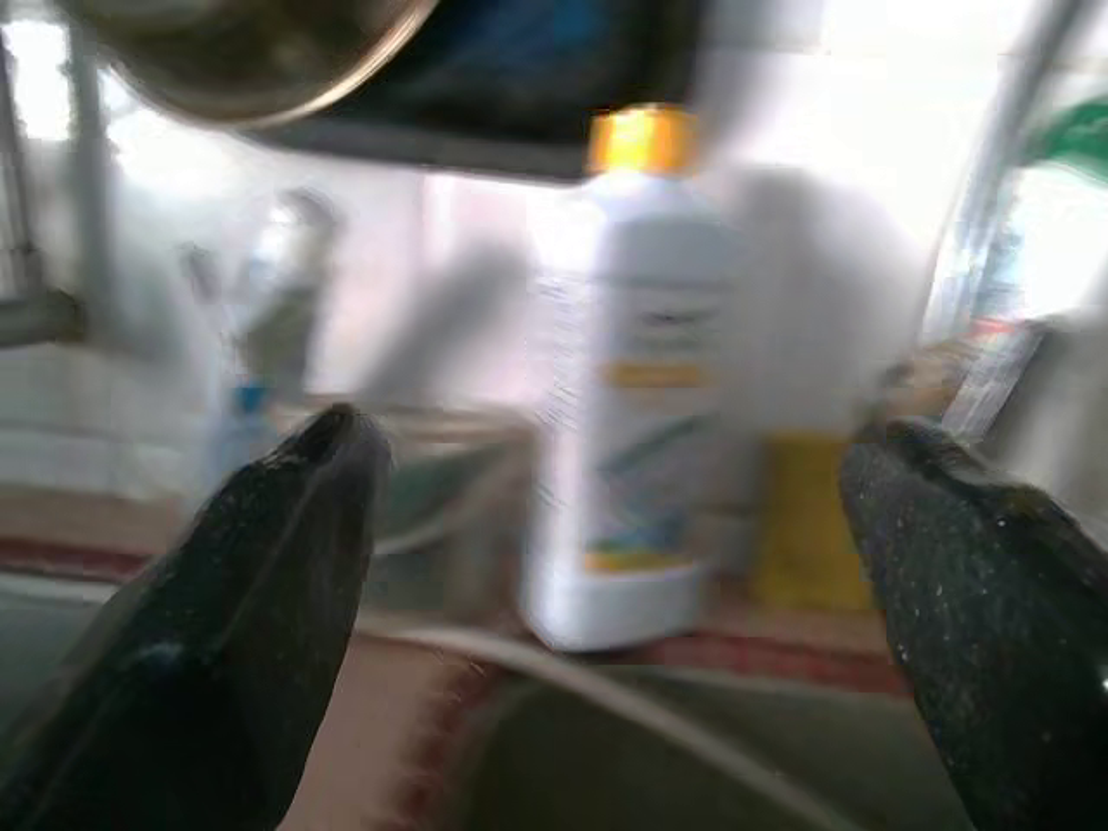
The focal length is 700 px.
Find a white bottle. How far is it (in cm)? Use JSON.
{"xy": [632, 258], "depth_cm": 26.1}
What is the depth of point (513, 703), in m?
0.297
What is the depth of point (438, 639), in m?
0.296
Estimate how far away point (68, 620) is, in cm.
33.8
